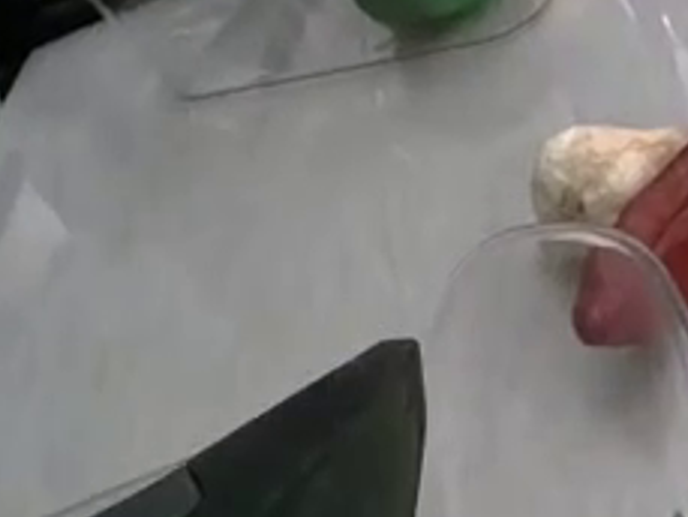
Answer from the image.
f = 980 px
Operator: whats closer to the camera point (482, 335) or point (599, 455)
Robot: Point (599, 455)
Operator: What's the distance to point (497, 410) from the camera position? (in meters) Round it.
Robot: 0.31 m
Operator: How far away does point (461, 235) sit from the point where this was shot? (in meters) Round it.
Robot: 0.38 m
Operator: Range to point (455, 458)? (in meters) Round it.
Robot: 0.30 m
